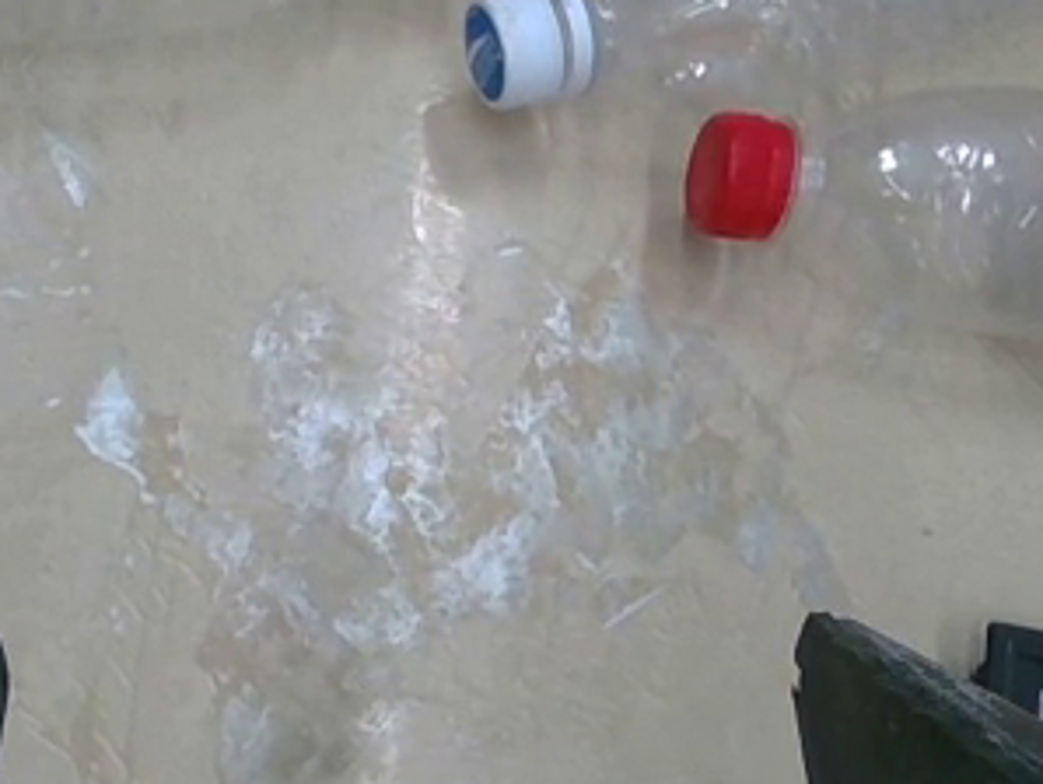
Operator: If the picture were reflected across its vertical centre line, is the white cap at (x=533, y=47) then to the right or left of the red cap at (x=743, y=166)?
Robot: Right
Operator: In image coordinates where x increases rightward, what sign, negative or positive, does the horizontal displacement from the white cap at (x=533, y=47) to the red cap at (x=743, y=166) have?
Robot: Positive
